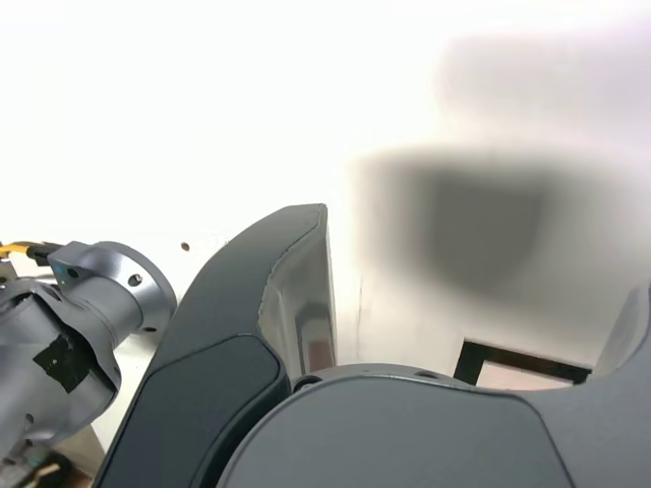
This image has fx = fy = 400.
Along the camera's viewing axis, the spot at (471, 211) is 9.5 in out.
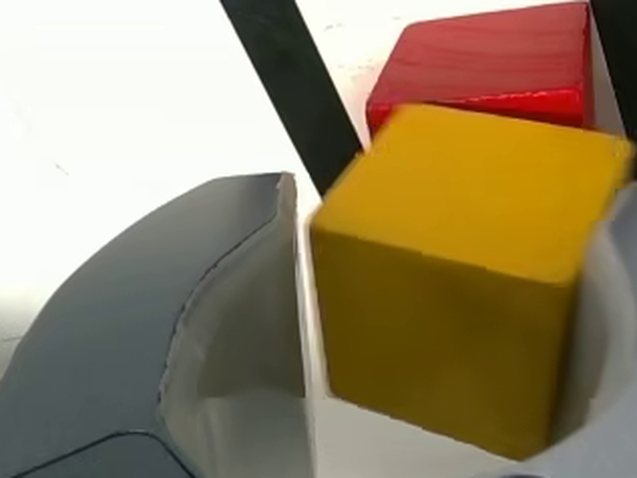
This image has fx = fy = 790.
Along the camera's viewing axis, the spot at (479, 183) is 4.6 in out.
